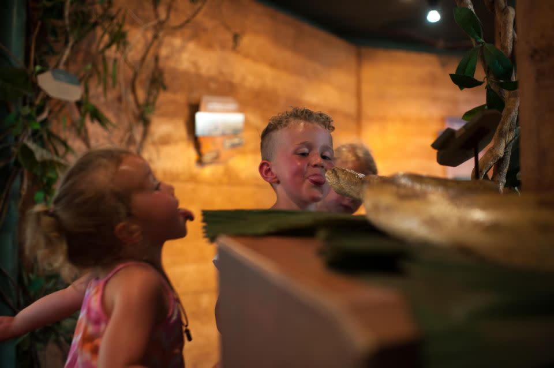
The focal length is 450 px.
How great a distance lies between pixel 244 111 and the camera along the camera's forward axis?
3230 mm

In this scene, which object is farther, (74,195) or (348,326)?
(74,195)

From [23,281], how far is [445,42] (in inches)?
166

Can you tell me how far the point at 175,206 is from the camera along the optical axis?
105cm

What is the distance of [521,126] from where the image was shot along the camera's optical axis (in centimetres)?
55

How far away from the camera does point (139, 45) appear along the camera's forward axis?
2.64 meters

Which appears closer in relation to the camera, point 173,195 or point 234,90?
point 173,195

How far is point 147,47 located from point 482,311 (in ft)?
8.95

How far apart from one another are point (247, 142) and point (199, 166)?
1.52 feet

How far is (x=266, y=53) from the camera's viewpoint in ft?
11.2

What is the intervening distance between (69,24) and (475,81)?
1.95 metres

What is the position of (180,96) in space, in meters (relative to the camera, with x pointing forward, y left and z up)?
(2.86, 0.61, 0.56)

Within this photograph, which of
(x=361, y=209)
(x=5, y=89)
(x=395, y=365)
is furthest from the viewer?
(x=361, y=209)

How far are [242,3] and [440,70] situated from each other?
2.36 metres

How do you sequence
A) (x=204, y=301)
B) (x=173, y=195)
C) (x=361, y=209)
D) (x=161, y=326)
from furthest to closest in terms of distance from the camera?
(x=361, y=209), (x=204, y=301), (x=173, y=195), (x=161, y=326)

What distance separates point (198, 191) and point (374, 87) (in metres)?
2.35

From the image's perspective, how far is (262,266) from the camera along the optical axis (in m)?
0.35

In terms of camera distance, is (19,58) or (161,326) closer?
(161,326)

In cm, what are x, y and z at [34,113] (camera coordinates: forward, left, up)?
(195, 105, 31)

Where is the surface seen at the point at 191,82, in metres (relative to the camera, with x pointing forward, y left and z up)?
(2.91, 0.55, 0.66)

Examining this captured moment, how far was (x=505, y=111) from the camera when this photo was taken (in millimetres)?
764

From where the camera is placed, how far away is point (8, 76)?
1804 mm

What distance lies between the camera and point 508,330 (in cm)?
24
